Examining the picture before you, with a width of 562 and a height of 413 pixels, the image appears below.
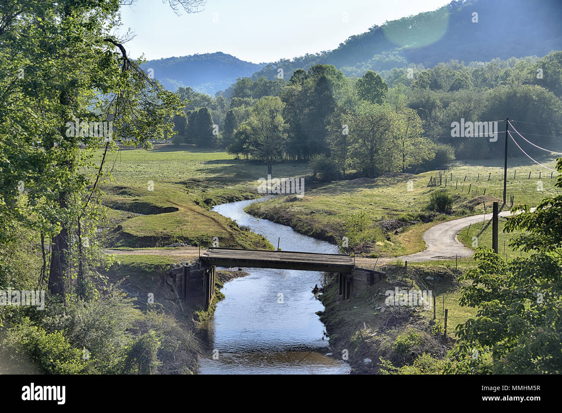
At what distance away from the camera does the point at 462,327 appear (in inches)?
543

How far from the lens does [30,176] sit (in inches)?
657

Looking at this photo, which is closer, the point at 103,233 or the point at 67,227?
the point at 67,227

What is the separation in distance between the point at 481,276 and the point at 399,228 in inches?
1404

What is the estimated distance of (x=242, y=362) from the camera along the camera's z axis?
24906mm

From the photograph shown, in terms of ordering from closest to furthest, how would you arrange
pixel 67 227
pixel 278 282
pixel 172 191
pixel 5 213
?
pixel 5 213 < pixel 67 227 < pixel 278 282 < pixel 172 191

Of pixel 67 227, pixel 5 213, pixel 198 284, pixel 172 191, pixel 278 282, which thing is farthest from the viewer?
pixel 172 191

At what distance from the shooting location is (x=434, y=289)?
98.0 ft

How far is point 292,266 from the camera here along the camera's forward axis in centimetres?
3144

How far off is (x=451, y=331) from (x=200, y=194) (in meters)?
56.2

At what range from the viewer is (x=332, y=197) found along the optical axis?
71.8 metres

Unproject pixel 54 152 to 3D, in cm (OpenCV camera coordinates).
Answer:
(-867, -208, 1748)

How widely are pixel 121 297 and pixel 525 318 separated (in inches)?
762

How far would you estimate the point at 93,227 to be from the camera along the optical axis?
22125 mm

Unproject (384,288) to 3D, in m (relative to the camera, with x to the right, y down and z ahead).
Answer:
(6.72, 5.34, 29.80)

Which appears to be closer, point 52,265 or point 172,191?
point 52,265

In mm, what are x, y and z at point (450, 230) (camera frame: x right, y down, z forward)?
(16661, 2405, 45000)

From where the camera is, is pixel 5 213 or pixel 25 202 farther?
pixel 25 202

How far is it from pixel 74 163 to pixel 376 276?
2013 centimetres

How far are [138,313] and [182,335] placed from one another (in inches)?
108

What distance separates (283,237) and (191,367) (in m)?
28.6

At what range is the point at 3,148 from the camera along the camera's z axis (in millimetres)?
15500

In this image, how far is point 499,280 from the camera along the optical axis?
14773mm
